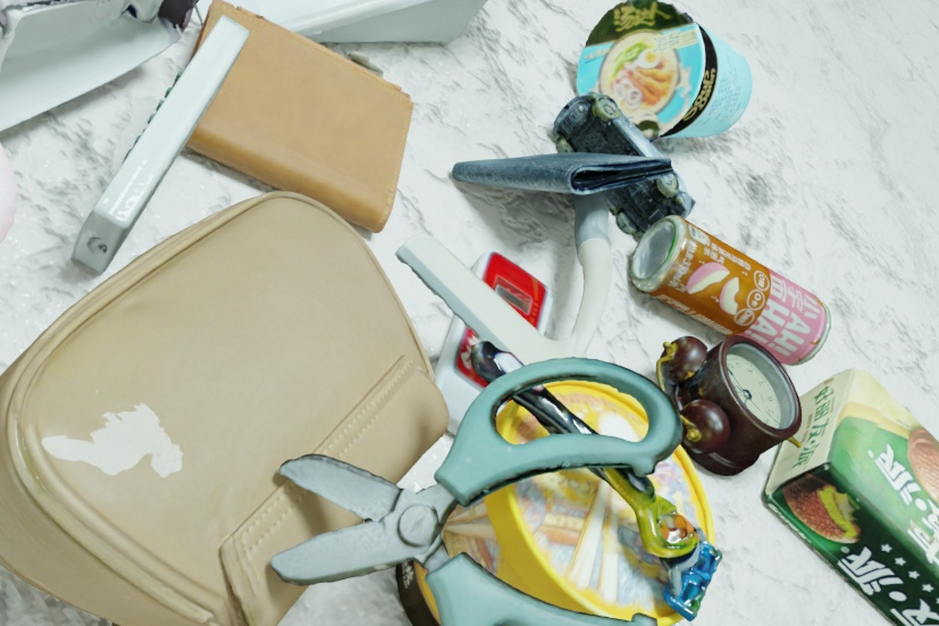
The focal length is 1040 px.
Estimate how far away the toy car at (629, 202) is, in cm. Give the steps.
Opposite edges: (569, 101), (664, 217)
Actual span ≈ 10.9 cm
Apparent span = sqrt((664 - 569)^2 + (217 - 101)^2) = 150 px
Distance = focal length * actual span / apparent span = 1040 * 10.9 / 150 = 75.6 cm
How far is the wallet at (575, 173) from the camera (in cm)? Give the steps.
Opposite edges: (451, 173), (671, 173)
Actual span ≈ 14.5 cm
Apparent span = 671 - 451 = 220 px
Distance = focal length * actual span / apparent span = 1040 * 14.5 / 220 = 68.5 cm
